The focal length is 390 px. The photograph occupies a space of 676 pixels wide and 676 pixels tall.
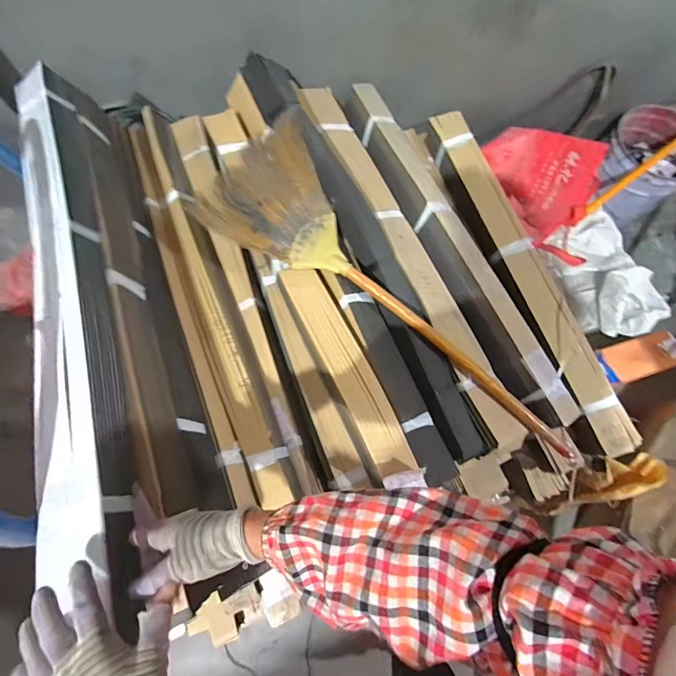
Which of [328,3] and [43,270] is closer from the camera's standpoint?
[43,270]

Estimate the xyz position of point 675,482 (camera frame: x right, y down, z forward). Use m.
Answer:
(0.840, 0.360, 0.962)

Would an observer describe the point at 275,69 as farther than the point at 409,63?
No

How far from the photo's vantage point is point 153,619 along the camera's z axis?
35.1 centimetres

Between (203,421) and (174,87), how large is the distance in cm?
99.3

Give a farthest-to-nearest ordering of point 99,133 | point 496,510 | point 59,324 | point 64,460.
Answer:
point 99,133 → point 59,324 → point 64,460 → point 496,510

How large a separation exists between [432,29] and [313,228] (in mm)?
644

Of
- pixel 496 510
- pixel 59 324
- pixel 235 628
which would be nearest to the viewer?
pixel 496 510

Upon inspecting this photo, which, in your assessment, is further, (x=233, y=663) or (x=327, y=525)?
(x=233, y=663)

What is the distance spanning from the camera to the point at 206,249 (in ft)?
2.835

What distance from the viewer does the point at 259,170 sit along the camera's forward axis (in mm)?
826

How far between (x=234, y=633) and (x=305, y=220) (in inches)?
40.24

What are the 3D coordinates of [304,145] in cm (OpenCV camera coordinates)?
(-7.4, -43.0, 86.4)

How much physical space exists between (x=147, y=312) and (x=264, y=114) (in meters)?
0.554

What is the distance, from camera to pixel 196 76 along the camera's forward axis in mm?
1113

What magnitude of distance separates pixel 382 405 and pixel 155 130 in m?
0.853

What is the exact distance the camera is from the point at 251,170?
82.1 cm

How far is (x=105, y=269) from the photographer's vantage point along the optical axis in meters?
0.655

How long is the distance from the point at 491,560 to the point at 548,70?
4.338 ft

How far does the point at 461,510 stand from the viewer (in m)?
0.306

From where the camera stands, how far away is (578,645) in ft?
0.652

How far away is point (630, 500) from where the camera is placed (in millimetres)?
986

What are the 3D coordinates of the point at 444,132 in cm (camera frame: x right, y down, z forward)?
(32.1, -61.7, 116.2)
